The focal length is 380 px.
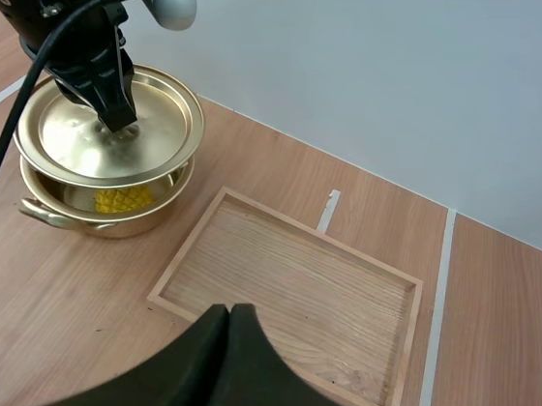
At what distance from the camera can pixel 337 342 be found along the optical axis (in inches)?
15.01

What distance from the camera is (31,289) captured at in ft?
1.18

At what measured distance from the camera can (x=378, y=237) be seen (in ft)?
1.57

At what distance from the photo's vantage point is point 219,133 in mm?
525

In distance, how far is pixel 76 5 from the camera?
0.23 metres

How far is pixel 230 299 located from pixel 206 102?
0.30m

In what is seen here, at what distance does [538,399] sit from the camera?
1.299ft

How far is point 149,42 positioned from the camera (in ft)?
1.71

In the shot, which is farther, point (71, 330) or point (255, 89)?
point (255, 89)

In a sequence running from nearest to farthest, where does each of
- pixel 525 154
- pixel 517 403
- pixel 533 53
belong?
pixel 533 53
pixel 517 403
pixel 525 154

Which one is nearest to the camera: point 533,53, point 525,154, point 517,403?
point 533,53

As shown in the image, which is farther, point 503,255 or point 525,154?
point 503,255

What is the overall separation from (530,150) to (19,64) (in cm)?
66.1

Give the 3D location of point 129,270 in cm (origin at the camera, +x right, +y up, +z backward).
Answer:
(-14.9, -7.1, -39.1)

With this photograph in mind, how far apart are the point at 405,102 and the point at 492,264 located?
0.809 feet

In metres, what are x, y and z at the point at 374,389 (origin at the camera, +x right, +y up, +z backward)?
(0.102, -0.185, -0.362)

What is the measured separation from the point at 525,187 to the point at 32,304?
564mm

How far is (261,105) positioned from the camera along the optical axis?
0.53m

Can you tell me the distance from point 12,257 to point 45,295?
0.06 metres

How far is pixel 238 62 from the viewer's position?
489 millimetres

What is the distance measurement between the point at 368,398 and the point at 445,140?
0.31 meters

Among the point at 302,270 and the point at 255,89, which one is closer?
the point at 302,270

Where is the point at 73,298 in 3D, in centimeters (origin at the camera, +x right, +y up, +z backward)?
(-19.4, -9.4, -36.4)
